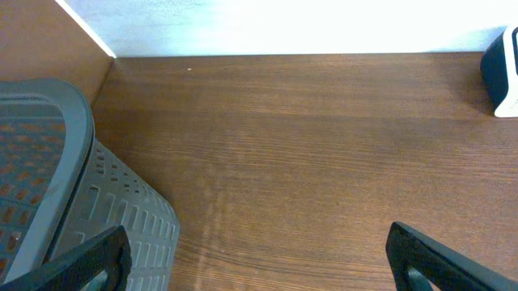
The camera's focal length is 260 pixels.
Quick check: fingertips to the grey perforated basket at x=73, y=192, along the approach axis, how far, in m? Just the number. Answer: 0.069
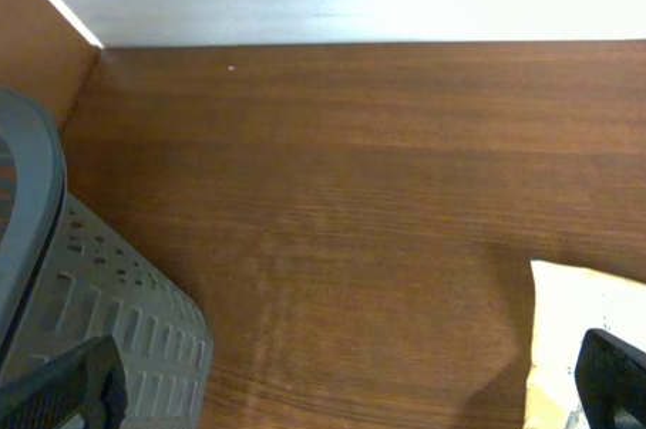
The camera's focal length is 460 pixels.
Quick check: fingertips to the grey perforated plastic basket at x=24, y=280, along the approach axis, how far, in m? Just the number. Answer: 0.066
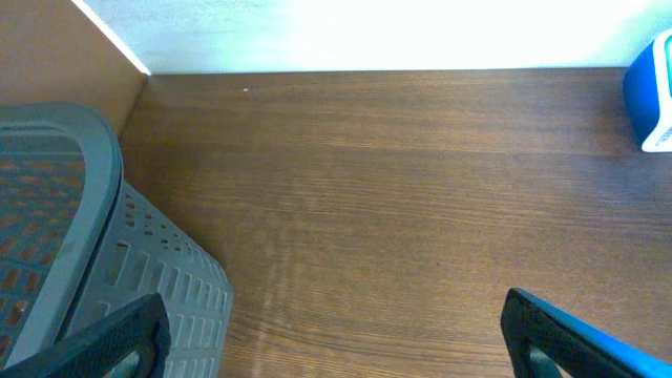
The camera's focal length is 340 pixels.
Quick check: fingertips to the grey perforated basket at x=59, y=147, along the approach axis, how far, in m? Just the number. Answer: 0.166
